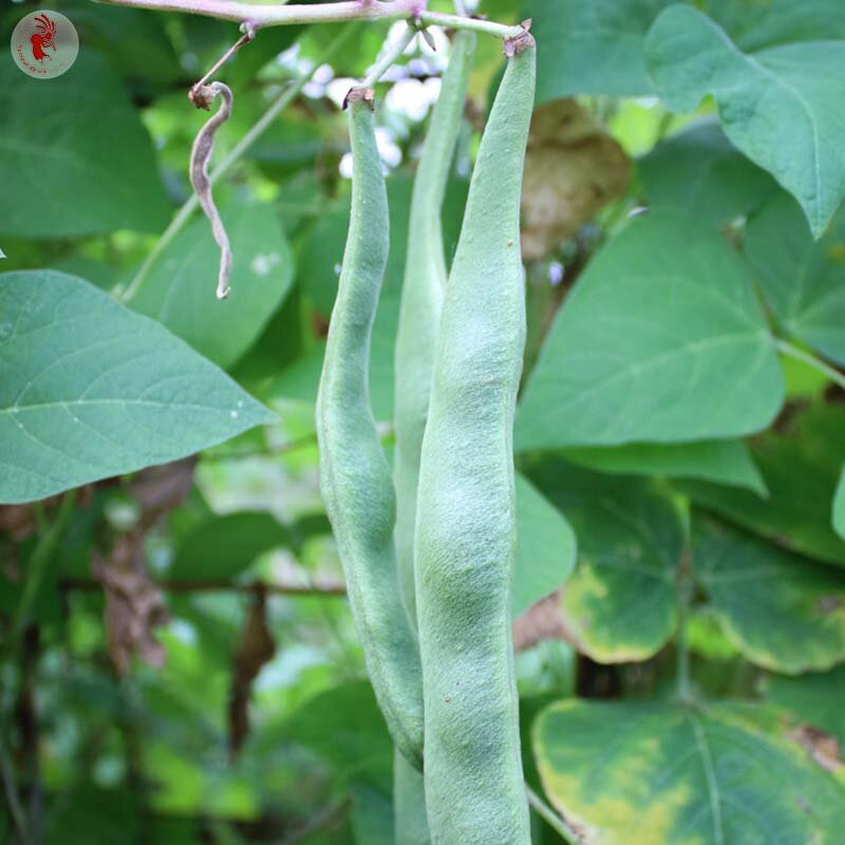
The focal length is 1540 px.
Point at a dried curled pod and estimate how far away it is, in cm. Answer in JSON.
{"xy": [203, 177], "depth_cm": 31.0}
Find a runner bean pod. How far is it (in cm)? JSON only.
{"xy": [364, 453], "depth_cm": 31.4}
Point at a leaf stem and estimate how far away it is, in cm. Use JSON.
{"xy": [228, 165], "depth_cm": 39.6}
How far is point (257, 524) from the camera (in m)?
0.540
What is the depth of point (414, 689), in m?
0.307
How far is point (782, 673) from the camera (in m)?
0.447
